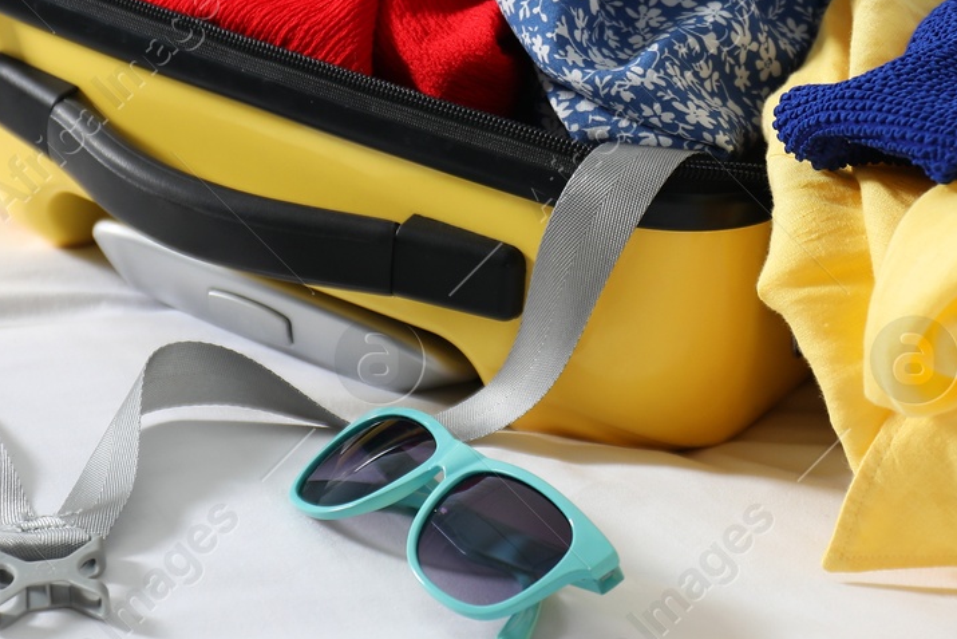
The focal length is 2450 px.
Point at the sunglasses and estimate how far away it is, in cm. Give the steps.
Pixel: (462, 517)
Edges: (321, 449), (608, 590)
Size in pixels = √((608 - 321)² + (590 - 449)²) = 320 px
Physical size ≈ 11.7 cm
Depth = focal length × physical size / size in pixels = 2450 × 11.7 / 320 = 89.6 cm
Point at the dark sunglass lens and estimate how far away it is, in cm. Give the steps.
Pixel: (493, 539)
Edges: (418, 557), (565, 521)
Size in pixels = √((565 - 418)² + (557 - 521)²) = 151 px
Physical size ≈ 5.5 cm
Depth = focal length × physical size / size in pixels = 2450 × 5.5 / 151 = 89.2 cm
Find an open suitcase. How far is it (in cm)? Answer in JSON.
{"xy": [665, 303], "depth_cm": 95.4}
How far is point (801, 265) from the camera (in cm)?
90.8
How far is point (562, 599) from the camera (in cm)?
88.8
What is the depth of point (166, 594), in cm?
88.7
